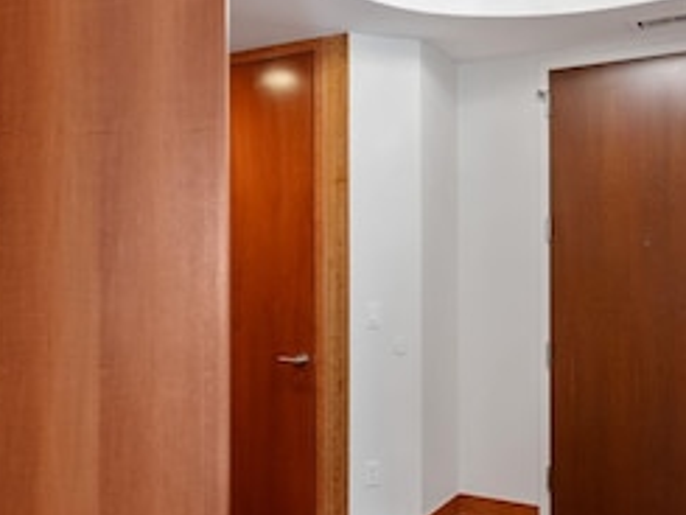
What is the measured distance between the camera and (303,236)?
11.1ft

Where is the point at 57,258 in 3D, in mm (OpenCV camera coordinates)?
(-559, 2, 1309)

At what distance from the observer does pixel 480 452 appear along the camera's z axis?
3.88m

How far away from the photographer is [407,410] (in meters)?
3.45

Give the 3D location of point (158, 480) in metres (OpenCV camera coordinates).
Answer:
(-0.36, 0.42, 1.31)

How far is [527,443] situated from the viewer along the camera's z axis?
12.4 ft

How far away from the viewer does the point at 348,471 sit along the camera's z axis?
10.9ft

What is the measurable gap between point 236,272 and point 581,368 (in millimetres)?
1722

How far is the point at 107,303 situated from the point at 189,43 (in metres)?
0.51

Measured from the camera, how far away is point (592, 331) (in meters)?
3.65

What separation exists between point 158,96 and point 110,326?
0.44 metres

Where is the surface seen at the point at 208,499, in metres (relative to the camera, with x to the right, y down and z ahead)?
(-0.26, 0.45, 1.31)

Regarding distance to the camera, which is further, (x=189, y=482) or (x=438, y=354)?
(x=438, y=354)

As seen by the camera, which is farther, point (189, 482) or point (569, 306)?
point (569, 306)

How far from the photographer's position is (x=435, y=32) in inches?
134

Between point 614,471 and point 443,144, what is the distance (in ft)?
5.75

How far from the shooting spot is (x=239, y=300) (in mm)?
3522

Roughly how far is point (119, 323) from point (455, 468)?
2.91 meters

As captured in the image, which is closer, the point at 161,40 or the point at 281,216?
the point at 161,40

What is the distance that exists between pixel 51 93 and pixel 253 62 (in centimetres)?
233

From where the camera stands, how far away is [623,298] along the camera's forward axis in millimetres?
3599
